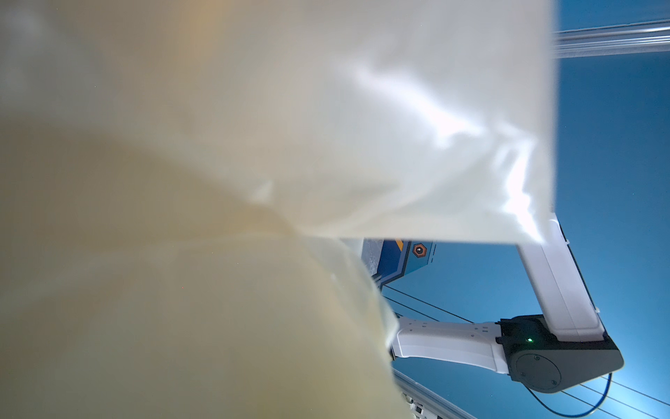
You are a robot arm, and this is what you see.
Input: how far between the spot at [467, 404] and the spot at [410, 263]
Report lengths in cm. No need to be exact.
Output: 43 centimeters
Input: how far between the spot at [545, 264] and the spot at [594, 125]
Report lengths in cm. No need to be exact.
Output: 54 centimeters
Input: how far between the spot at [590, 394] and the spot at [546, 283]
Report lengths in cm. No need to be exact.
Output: 57 centimeters
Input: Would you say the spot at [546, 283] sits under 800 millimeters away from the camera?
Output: Yep
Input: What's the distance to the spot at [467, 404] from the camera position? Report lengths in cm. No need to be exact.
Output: 74 centimeters
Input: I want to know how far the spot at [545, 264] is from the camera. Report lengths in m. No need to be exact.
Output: 0.33 meters
